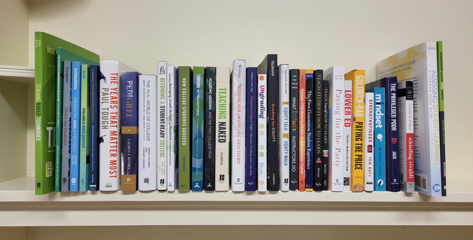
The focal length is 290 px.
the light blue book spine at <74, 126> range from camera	519 millimetres.
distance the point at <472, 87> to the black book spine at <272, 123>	548 millimetres.
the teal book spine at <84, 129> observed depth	520 millimetres.
